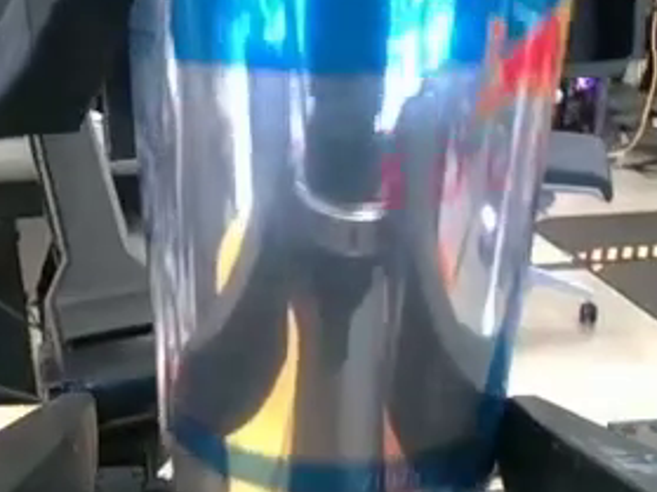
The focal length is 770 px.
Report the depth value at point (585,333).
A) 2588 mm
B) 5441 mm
A) 2588 mm
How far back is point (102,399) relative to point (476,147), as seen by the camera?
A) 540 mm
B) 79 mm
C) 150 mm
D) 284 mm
D) 284 mm
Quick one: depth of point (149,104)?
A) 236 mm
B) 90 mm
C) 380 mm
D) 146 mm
B) 90 mm
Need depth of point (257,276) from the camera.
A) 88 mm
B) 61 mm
A) 88 mm
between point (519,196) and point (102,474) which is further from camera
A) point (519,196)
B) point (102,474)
B) point (102,474)
